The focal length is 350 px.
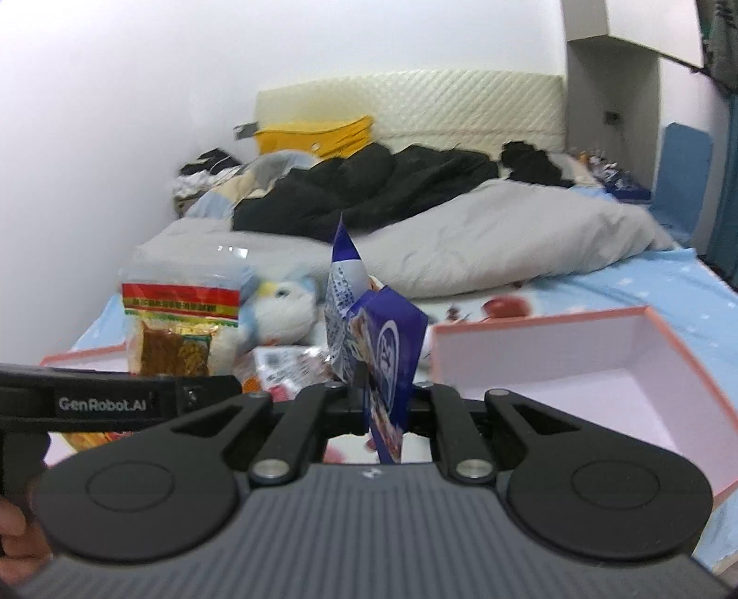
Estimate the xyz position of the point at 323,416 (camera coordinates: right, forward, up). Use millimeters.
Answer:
(-12, 87, -31)

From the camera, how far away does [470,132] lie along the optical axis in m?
1.683

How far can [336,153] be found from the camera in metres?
1.681

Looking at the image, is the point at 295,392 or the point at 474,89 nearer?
the point at 295,392

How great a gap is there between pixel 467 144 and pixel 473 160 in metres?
0.997

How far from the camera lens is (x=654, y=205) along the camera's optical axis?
1.349 m

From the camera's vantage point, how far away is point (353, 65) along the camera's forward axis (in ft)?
5.318

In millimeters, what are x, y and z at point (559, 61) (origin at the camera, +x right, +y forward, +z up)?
(1115, 1434, 1387)

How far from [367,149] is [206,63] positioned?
1620 millimetres

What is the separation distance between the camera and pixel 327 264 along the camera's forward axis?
2.177 ft

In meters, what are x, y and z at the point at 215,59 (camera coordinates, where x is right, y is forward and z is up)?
(-0.967, 1.607, 1.479)

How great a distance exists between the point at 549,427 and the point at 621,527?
4.1 centimetres

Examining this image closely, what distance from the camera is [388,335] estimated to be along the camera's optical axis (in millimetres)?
104

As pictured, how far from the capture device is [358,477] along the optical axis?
5.6 centimetres

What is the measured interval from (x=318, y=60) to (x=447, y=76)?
738mm

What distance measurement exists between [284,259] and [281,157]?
90.2cm

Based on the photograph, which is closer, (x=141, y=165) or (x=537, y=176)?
(x=537, y=176)

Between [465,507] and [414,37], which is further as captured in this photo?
[414,37]

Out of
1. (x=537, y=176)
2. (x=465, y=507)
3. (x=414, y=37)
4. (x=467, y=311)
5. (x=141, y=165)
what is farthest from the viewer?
(x=414, y=37)

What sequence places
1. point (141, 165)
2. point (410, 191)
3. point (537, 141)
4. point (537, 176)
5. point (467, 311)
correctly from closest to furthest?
1. point (467, 311)
2. point (410, 191)
3. point (537, 176)
4. point (141, 165)
5. point (537, 141)

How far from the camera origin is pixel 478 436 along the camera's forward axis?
68mm

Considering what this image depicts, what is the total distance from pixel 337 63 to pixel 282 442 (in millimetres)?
2073

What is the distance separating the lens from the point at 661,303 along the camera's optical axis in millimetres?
535
